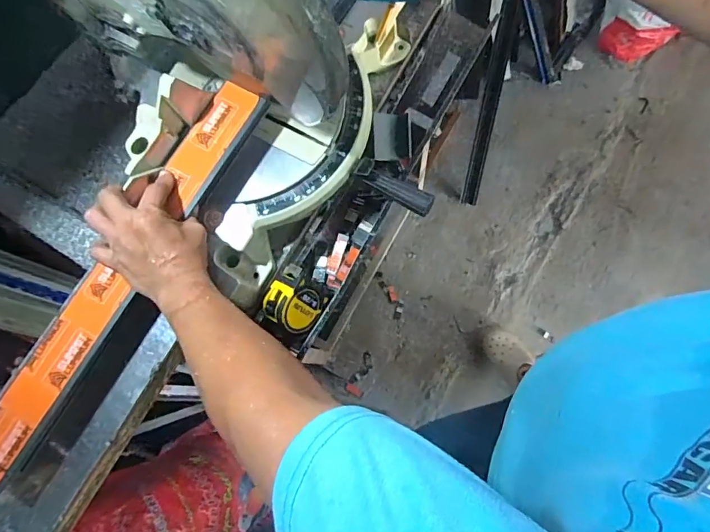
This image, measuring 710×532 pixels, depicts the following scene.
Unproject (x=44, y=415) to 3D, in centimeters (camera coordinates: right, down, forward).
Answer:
(-31.9, 15.4, 47.0)

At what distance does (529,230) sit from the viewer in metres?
1.47

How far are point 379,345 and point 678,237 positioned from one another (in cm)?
103.2

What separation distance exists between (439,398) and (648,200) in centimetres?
96.0

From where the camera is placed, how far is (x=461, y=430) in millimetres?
705

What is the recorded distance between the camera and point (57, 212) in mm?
609

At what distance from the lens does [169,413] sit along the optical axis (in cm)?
104.2

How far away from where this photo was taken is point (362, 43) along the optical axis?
1.986 ft

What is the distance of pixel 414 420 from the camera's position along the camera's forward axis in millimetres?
1340

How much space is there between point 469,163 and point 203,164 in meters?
1.18

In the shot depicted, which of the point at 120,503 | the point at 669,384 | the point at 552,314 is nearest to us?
the point at 669,384

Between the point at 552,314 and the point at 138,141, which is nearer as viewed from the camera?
the point at 138,141

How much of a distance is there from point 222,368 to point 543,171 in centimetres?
144.5

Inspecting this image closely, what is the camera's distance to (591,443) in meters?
0.30

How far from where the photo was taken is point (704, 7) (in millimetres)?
257

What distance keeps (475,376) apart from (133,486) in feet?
3.05

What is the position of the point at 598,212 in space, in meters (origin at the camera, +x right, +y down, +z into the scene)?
(0.812, -0.178, 1.435)

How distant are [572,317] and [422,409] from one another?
1.795 feet

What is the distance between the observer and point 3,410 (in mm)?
476

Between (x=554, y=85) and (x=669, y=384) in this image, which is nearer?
(x=669, y=384)

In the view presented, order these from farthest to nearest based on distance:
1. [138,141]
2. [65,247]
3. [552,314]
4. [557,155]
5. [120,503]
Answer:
[557,155] → [552,314] → [120,503] → [65,247] → [138,141]

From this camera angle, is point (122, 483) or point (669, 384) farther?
point (122, 483)

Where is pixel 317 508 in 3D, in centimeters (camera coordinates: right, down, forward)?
(-1.7, 11.0, 20.2)
